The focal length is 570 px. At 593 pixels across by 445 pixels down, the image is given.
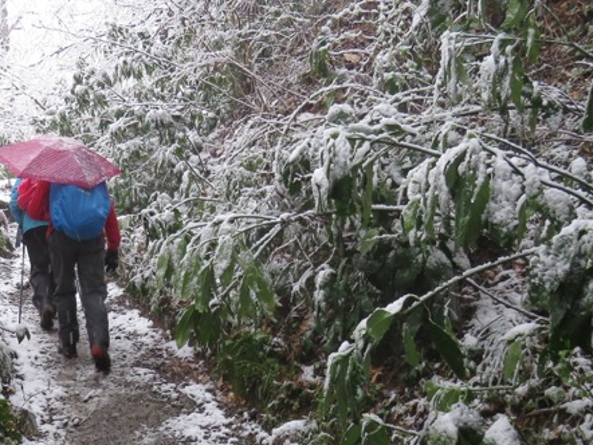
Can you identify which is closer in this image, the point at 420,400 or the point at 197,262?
the point at 197,262

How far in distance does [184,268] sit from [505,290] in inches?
77.6

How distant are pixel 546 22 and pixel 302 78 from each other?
2198 millimetres

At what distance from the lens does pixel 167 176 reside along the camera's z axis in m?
6.60

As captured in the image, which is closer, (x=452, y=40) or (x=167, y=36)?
(x=452, y=40)

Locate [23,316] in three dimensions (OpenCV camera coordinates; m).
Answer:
(-3.41, 1.18, 6.69)

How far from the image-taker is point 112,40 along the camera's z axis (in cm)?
614

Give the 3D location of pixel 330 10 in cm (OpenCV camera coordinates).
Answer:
(31, -210, 577)

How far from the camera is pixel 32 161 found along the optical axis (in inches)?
190

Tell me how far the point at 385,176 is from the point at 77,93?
16.5 feet

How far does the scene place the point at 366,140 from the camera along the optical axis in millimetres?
2367

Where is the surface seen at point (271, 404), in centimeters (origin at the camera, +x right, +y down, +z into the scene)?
(-19, 129, 399)

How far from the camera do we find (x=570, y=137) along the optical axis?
3.39m

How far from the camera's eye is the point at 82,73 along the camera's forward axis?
690cm

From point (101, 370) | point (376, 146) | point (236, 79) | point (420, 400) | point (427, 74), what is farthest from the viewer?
point (236, 79)

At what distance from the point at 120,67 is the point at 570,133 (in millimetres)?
4659

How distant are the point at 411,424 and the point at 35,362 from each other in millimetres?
3732

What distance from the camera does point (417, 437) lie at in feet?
6.55

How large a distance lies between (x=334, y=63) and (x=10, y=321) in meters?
4.63

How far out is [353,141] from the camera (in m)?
2.51

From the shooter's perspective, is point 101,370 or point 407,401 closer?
point 407,401

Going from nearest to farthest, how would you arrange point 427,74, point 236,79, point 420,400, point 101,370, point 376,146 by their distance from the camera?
point 376,146
point 420,400
point 427,74
point 101,370
point 236,79

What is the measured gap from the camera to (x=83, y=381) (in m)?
4.88
